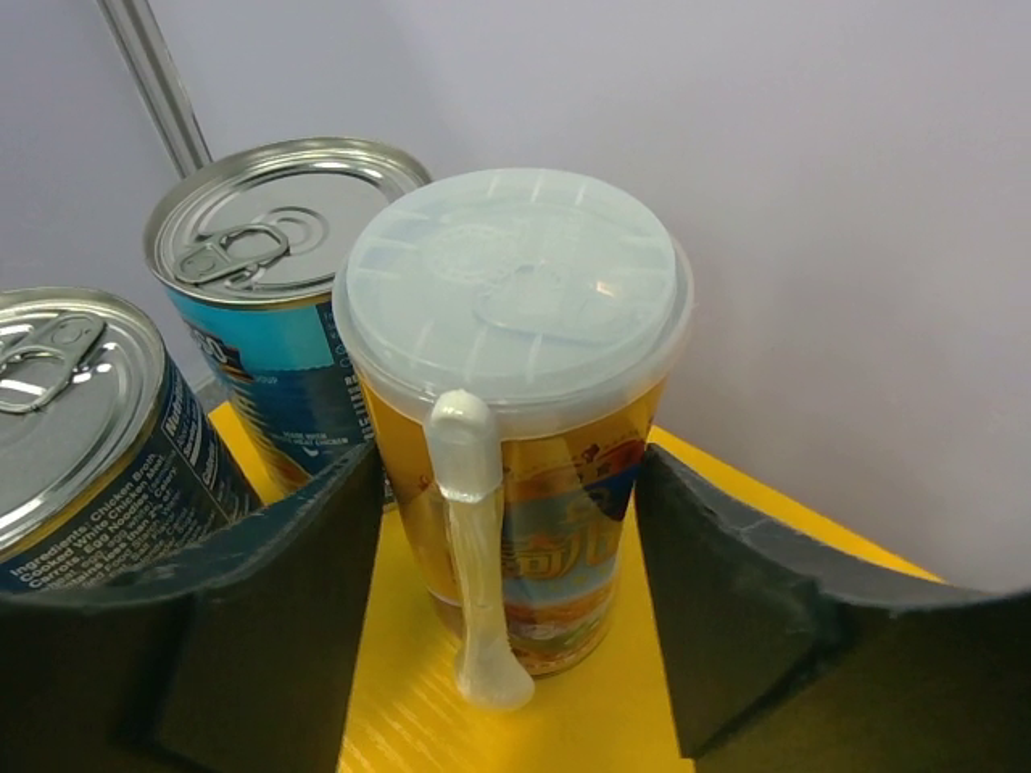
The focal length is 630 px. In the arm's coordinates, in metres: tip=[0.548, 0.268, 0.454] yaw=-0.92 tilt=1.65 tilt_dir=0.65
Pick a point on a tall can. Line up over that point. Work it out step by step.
Tall can: pixel (120, 475)
Spot straight below the gripper: (507, 459)
Error right in the picture ≈ -0.081 m
Error up in the picture ≈ -0.014 m
Picture right, in the arm's axes = (cos(yaw), sin(yaw)) = (cos(-0.92), sin(-0.92)) = (0.606, -0.796)
Picture up, in the arm's axes = (-sin(yaw), cos(yaw)) = (0.796, 0.606)
Move = error right × picture right + error up × picture up = -0.081 × (0.606, -0.796) + (-0.014) × (0.796, 0.606) = (-0.060, 0.056) m
New position = tip + move = (0.548, 0.268) + (-0.060, 0.056) = (0.488, 0.324) m
Length of the move = √((-0.060)² + 0.056²) = 0.082 m
Already lined up (within 0.02 m)? 0.082 ≥ 0.02, so no
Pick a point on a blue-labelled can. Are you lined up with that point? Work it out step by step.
Blue-labelled can: pixel (248, 240)
Spot straight below the gripper: (507, 459)
Error right in the picture ≈ -0.076 m
Error up in the picture ≈ 0.068 m
Picture right, in the arm's axes = (cos(yaw), sin(yaw)) = (cos(-0.92), sin(-0.92)) = (0.606, -0.796)
Picture up, in the arm's axes = (-sin(yaw), cos(yaw)) = (0.796, 0.606)
Move = error right × picture right + error up × picture up = -0.076 × (0.606, -0.796) + 0.068 × (0.796, 0.606) = (0.008, 0.102) m
New position = tip + move = (0.548, 0.268) + (0.008, 0.102) = (0.556, 0.370) m
Length of the move = √(0.008² + 0.102²) = 0.102 m
Lined up (within 0.02 m)? 0.102 ≥ 0.02, so no
